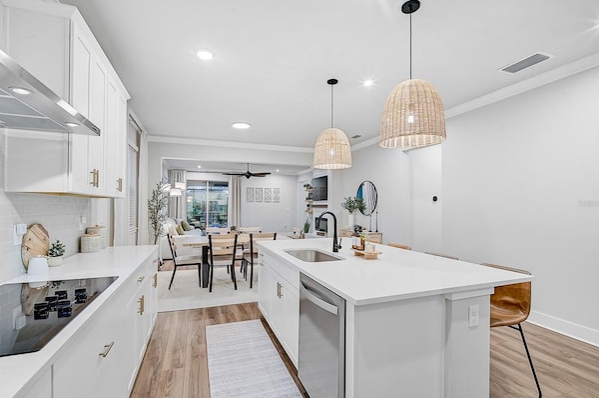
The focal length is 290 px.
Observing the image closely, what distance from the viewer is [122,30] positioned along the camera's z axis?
92.4 inches

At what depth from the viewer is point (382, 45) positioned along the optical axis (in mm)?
2580

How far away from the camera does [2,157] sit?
156 centimetres

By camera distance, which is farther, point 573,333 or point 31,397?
point 573,333

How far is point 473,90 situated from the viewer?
3.62 m

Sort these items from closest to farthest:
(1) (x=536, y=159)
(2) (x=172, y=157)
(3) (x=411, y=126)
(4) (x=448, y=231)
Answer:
1. (3) (x=411, y=126)
2. (1) (x=536, y=159)
3. (4) (x=448, y=231)
4. (2) (x=172, y=157)

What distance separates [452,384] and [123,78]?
13.3ft

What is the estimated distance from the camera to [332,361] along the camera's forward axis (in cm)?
157

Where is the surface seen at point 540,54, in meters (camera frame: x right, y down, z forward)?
(2.25, -1.34, 2.77)

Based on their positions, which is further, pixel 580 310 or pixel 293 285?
pixel 580 310

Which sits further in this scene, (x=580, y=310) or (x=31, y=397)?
(x=580, y=310)

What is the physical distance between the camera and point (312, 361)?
1807 mm

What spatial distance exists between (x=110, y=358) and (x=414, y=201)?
467 centimetres

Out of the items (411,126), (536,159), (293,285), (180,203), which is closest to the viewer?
(411,126)

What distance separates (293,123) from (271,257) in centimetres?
288

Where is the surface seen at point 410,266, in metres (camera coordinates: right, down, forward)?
(0.81, 0.49, 2.12)

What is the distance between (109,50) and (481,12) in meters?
3.11

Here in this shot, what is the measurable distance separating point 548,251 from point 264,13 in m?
3.64

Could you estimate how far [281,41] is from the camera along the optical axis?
2511 millimetres

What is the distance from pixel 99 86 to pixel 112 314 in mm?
1637

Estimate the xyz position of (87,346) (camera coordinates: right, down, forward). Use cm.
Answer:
(-87, 60, 116)

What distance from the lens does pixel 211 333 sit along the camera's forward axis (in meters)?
2.97

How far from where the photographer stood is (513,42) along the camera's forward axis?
2.56 meters
